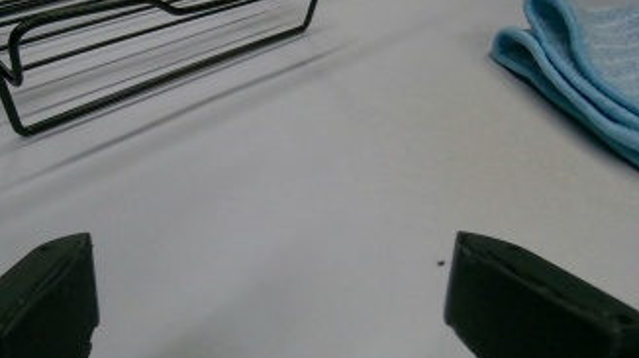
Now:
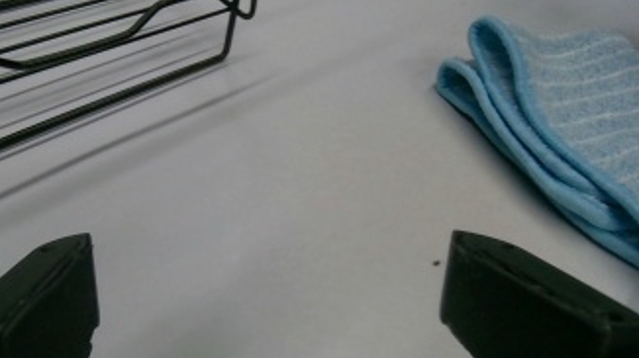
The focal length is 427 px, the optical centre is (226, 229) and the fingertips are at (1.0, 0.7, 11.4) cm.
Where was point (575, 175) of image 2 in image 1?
[632, 116]
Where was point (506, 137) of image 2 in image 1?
[565, 89]
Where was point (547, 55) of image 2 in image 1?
[593, 25]
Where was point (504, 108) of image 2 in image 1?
[562, 65]
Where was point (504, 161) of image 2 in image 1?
[561, 114]
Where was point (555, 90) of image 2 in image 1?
[605, 52]
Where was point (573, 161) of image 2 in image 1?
[629, 106]
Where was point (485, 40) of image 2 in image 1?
[538, 9]
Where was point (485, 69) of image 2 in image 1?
[541, 33]
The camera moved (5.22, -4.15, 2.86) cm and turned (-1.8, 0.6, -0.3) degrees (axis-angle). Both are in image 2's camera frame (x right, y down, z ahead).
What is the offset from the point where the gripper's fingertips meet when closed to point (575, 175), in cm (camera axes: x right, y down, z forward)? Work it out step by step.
In image 1: (632, 116)
Lens distortion: small
With the camera's turn undone = (632, 116) rotated by (1.8, -0.6, 0.3) degrees = (628, 105)
Disparity in y = 105 − 175 = -70 px
Pixels from centre = 105 − 229 = -124 px
Depth = (focal length × move down − pixels from centre × move ahead) ÷ disparity = (427 × (-4.15) − (-124) × 2.86) ÷ (-70) = (-1772.05 − (-354.64)) ÷ (-70) = -1417.41 ÷ (-70) = 20.2 cm
Right of the camera ≈ 16.7 cm
Down from the camera ≈ -2.6 cm
Offset = (right, down, depth) − fingertips = (16.7, -2.6, 20.2) − (1.0, 0.7, 11.4) = (15.7, -3.3, 8.8) cm
Between the fingers? no
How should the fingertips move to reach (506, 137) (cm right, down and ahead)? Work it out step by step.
In image 1: (565, 89)
Lens distortion: small
With the camera's turn undone = (565, 89) rotated by (1.8, -0.6, 0.3) degrees = (562, 77)
Disparity in y = 77 − 137 = -60 px
Pixels from centre = 77 − 229 = -152 px
Depth = (focal length × move down − pixels from centre × move ahead) ÷ disparity = (427 × (-4.15) − (-152) × 2.86) ÷ (-60) = (-1772.05 − (-434.72)) ÷ (-60) = -1337.33 ÷ (-60) = 22.3 cm
Right of the camera ≈ 14.8 cm
Down from the camera ≈ -4.8 cm
Offset = (right, down, depth) − fingertips = (14.8, -4.8, 22.3) − (1.0, 0.7, 11.4) = (13.8, -5.5, 10.9) cm
Between the fingers? no
